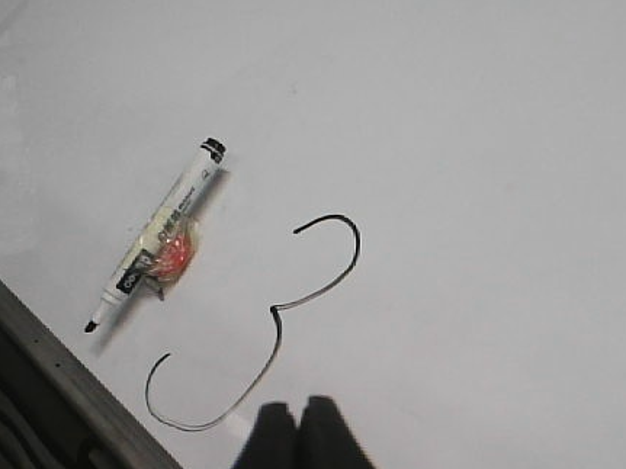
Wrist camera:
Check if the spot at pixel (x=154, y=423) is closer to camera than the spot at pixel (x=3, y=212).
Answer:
yes
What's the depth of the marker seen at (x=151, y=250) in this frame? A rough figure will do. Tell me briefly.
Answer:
Estimated at 42 cm.
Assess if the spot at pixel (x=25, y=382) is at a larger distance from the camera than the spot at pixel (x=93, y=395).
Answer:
yes
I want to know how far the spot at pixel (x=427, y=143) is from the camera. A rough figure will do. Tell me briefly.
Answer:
Maybe 38 cm.
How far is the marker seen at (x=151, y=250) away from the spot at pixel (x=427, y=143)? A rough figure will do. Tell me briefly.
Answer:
Around 17 cm, point to point.
